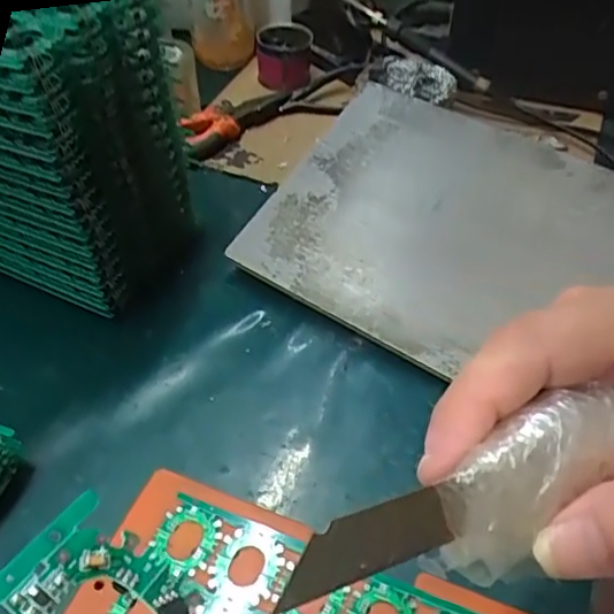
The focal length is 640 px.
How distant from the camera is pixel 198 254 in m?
0.48

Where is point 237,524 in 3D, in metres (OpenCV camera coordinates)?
(-0.035, 0.110, 0.322)

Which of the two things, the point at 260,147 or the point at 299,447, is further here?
the point at 260,147

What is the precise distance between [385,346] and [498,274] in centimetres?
9.3

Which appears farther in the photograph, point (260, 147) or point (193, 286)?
point (260, 147)

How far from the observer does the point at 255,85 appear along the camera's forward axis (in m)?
0.65

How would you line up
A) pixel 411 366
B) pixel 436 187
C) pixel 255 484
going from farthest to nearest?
pixel 436 187
pixel 411 366
pixel 255 484

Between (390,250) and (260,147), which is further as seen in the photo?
(260,147)

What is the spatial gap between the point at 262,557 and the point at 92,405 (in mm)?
148

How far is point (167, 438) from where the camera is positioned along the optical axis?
0.37 meters

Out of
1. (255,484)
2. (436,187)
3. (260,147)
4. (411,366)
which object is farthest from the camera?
(260,147)

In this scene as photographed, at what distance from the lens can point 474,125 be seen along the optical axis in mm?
475

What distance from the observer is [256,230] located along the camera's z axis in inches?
18.06

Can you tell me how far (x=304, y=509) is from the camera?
1.131ft

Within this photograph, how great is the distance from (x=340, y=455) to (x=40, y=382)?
194 millimetres

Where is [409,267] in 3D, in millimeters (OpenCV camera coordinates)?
(69, -27, 427)

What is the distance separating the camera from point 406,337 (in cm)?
40.5

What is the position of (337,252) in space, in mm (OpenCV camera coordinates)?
(21, -38, 441)

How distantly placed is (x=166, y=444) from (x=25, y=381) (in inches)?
4.13

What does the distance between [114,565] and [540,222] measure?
0.39 metres

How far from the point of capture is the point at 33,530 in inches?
13.45

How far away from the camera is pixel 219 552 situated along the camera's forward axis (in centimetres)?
31.2

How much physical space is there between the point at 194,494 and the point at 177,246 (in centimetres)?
20.0
